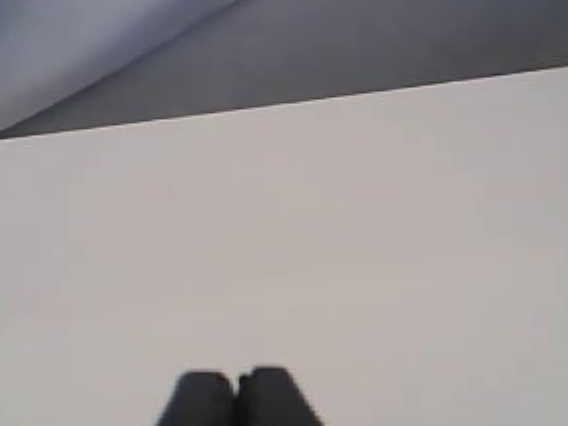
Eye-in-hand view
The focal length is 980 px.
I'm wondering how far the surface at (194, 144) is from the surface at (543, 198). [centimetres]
22.8
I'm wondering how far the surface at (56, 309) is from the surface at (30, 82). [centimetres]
50.9
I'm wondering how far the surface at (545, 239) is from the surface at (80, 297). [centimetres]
24.7
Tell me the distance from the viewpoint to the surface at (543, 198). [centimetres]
57.0
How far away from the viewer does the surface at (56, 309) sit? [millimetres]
492
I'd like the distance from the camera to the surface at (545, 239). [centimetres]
53.1
